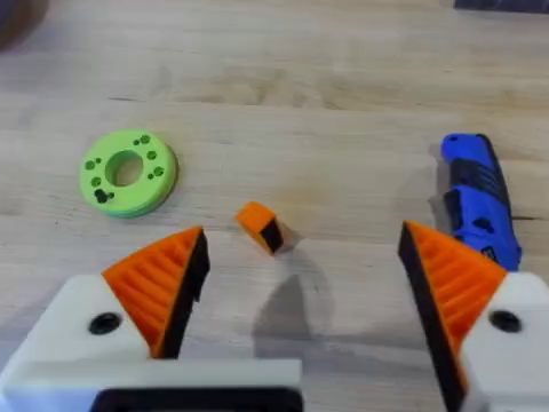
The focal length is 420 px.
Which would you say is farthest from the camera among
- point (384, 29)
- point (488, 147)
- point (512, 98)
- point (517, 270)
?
point (384, 29)

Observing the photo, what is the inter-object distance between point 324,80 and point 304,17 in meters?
0.085

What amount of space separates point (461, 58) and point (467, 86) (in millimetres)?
34

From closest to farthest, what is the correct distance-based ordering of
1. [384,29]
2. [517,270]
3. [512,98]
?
[517,270], [512,98], [384,29]

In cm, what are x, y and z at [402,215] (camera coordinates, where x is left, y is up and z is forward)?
(-12.0, -0.9, 38.7)

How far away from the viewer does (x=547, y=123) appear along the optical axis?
0.399m

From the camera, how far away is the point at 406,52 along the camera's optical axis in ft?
1.439

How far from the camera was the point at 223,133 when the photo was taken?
0.431 m

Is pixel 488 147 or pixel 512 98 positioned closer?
pixel 488 147

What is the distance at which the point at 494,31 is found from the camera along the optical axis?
0.435 meters

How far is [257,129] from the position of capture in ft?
1.405

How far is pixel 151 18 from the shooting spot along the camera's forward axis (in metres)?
0.485

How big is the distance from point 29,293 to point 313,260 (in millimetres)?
265

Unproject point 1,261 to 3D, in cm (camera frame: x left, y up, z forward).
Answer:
(25.9, -5.3, 41.3)

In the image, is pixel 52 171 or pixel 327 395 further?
pixel 52 171

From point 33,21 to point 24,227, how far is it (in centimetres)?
25.2

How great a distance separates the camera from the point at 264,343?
365mm

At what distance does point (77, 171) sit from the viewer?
17.11 inches

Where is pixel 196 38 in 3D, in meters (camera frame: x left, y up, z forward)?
(0.087, 0.188, 0.471)

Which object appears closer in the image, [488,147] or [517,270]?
[517,270]

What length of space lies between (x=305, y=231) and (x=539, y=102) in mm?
270

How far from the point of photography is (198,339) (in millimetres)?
372

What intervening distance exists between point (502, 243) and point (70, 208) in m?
0.397
